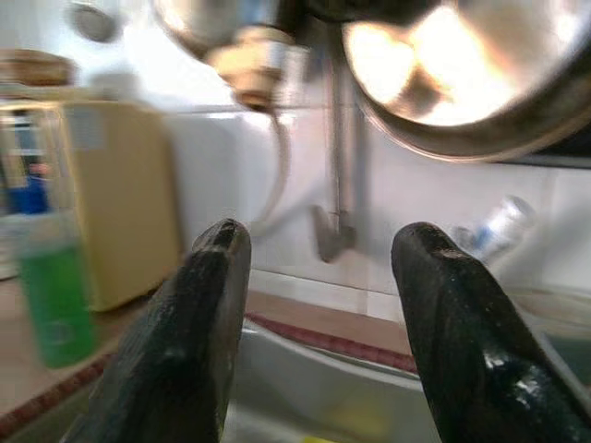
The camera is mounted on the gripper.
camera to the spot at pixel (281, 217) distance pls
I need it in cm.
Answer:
Depth: 52.8 cm.
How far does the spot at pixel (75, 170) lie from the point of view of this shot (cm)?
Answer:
The spot at pixel (75, 170) sits about 43.5 cm away.
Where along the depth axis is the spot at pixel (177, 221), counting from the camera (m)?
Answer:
0.603 m or so.
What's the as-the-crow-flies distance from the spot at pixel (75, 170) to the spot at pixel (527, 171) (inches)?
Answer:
I'd say 19.7 in.
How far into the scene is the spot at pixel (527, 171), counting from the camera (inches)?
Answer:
Depth: 14.7 in.
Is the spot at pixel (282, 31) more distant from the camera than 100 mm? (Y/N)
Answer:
Y
